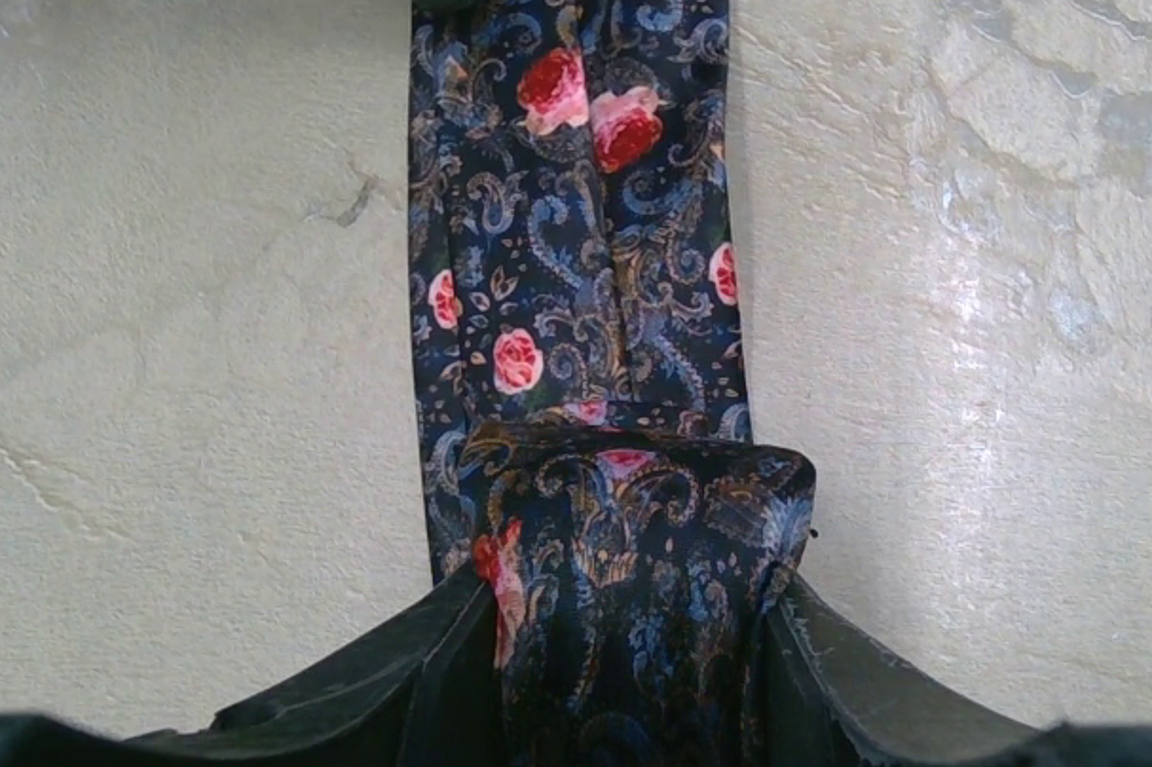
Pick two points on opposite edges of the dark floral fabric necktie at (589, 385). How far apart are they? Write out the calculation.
Physical size ≈ 6.6 cm
Endpoints: (416, 401), (742, 371)
Apparent size = √((742 - 416)² + (401 - 371)²) = 327 px
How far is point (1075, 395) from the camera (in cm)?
16.7
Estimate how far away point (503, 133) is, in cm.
16.9
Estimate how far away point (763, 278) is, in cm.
17.2
